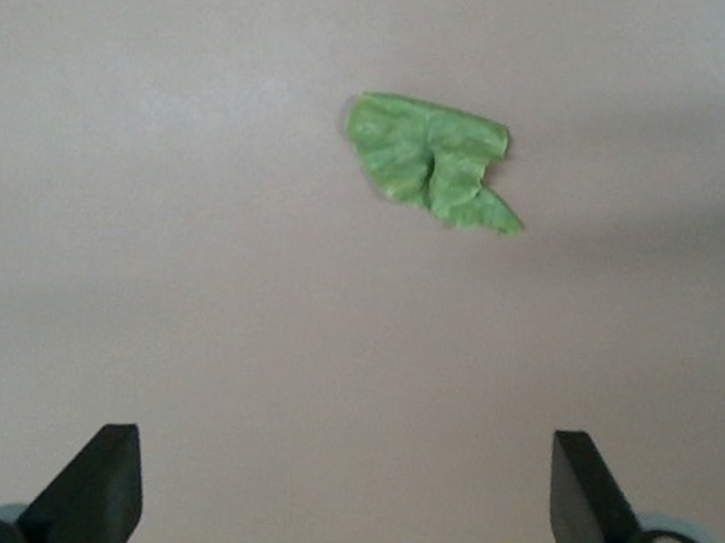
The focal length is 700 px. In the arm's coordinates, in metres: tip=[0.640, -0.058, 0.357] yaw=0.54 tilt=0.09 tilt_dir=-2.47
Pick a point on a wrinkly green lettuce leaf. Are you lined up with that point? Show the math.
Wrinkly green lettuce leaf: at (424, 152)
Where the gripper would land: (420, 234)
Error right in the image ≈ 0.005 m
Error up in the image ≈ 0.062 m
Image right, in the arm's axes = (cos(yaw), sin(yaw)) = (cos(0.54), sin(0.54)) = (0.858, 0.514)
Image up, in the arm's axes = (-sin(yaw), cos(yaw)) = (-0.514, 0.858)
Move = error right × image right + error up × image up = 0.005 × (0.858, 0.514) + 0.062 × (-0.514, 0.858) = (-0.028, 0.056) m
Target = tip + move = (0.640, -0.058) + (-0.028, 0.056) = (0.612, -0.002) m
Length of the move = √((-0.028)² + 0.056²) = 0.063 m
Lined up (within 0.02 m)? 0.063 ≥ 0.02, so no
